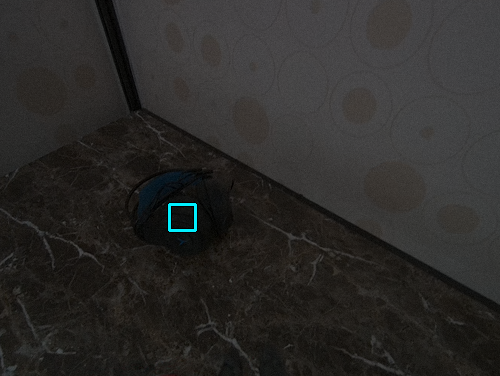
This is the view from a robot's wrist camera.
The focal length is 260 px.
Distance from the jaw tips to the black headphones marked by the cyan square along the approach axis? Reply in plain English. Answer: 30.2 centimeters along the approach axis.
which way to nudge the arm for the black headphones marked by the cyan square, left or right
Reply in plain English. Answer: I'd say left.
